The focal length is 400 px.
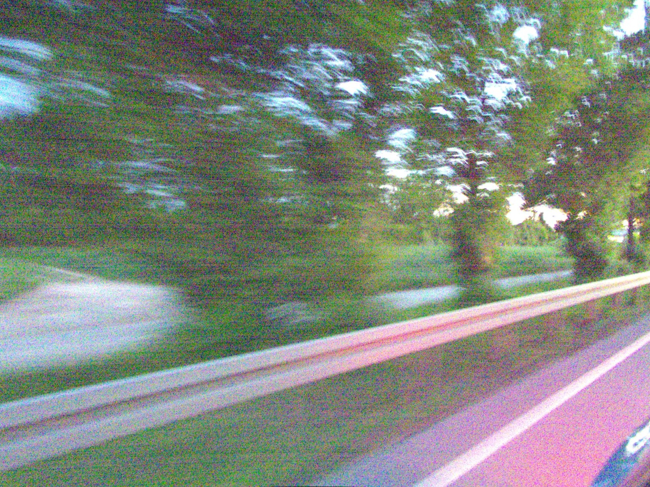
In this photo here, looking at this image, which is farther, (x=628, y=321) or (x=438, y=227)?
(x=438, y=227)

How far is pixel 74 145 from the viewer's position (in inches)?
192

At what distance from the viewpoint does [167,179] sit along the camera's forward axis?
5.48 meters

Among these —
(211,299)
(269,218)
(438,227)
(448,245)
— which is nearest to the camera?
(211,299)

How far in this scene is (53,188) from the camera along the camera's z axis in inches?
178

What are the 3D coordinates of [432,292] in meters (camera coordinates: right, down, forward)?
(4.86, 2.15, 18.35)

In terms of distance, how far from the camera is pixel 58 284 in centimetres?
1624

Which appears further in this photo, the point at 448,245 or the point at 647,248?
the point at 647,248

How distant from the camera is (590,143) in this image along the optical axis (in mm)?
15544

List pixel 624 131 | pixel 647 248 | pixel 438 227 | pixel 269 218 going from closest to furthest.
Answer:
1. pixel 269 218
2. pixel 438 227
3. pixel 624 131
4. pixel 647 248

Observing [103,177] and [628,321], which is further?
[628,321]

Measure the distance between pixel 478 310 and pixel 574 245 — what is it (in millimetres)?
8554

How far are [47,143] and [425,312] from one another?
36.1 ft

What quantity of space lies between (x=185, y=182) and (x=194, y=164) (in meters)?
0.42

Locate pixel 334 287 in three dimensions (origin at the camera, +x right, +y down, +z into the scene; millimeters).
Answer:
(151, 682, 6463)

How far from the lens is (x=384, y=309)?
12.8 metres

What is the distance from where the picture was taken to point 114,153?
4.66 meters

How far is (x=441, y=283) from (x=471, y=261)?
9567 mm

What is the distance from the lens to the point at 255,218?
20.5 ft

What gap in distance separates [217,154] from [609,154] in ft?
53.2

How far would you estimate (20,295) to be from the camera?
13.5 metres

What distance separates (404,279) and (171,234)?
49.7 ft

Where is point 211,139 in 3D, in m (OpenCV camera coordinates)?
(-1.57, -1.38, 5.52)
